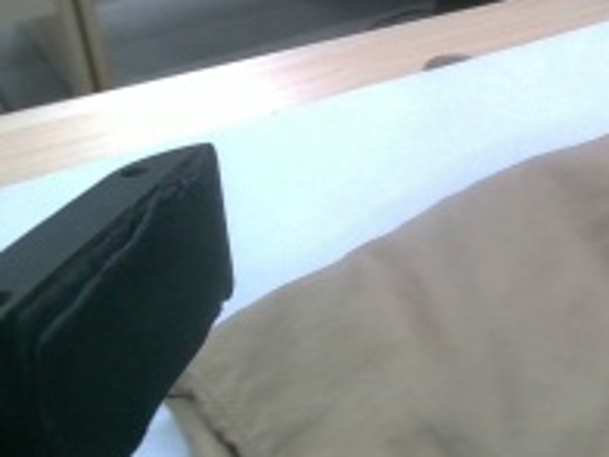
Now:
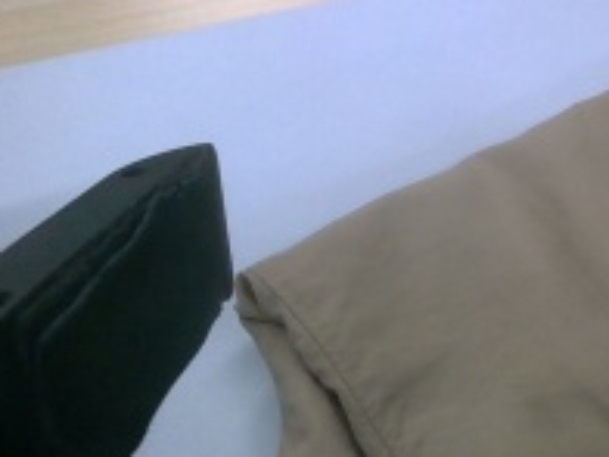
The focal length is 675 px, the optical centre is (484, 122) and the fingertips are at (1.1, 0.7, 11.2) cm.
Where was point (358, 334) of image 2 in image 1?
[254, 398]
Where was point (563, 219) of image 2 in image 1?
[424, 295]
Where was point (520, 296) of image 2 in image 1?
[386, 359]
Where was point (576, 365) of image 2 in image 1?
[425, 408]
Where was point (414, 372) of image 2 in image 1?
[299, 425]
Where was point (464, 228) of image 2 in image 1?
[344, 308]
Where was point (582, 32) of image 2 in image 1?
[459, 134]
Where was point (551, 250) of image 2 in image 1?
[413, 321]
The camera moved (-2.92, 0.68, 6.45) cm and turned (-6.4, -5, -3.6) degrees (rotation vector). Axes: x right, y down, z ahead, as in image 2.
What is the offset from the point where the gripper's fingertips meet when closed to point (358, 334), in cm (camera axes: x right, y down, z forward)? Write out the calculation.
Same point in image 1: (254, 398)
Lens distortion: small
Corrected for the turn = (254, 398) rotated by (6.4, 5, 3.6) degrees = (312, 296)
Shift in x = 312 - 358 = -46 px
Pixels from centre = 312 - 484 = -172 px
Depth = (focal length * move right - pixels from centre * move ahead) / shift = (675 * (-2.92) - (-172) * 6.45) / (-46) = (-1971 - (-1109.4)) / (-46) = -861.6 / (-46) = 18.7 cm
Right of the camera = (x - centre x) * depth / focal length = (358 - 484) * 18.7 / 675 = -3.5 cm
Down from the camera = (y - centre y) * depth / focal length = (334 - 122) * 18.7 / 675 = 5.9 cm
Offset = (right, down, depth) - fingertips = (-3.5, 5.9, 18.7) - (1.1, 0.7, 11.2) = (-4.6, 5.2, 7.5) cm
Between the fingers? no
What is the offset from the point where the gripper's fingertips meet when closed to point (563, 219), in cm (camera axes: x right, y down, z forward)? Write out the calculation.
Same point in image 1: (424, 295)
Lens distortion: small
Corrected for the turn = (424, 295) rotated by (6.4, 5, 3.6) degrees = (476, 214)
Shift in x = 476 - 563 = -87 px
Pixels from centre = 476 - 484 = -8 px
Depth = (focal length * move right - pixels from centre * move ahead) / shift = (675 * (-2.92) - (-8) * 6.45) / (-87) = (-1971 - (-51.6)) / (-87) = -1919.4 / (-87) = 22.1 cm
Right of the camera = (x - centre x) * depth / focal length = (563 - 484) * 22.1 / 675 = 2.6 cm
Down from the camera = (y - centre y) * depth / focal length = (219 - 122) * 22.1 / 675 = 3.2 cm
Offset = (right, down, depth) - fingertips = (2.6, 3.2, 22.1) - (1.1, 0.7, 11.2) = (1.5, 2.5, 10.9) cm
Between the fingers? no
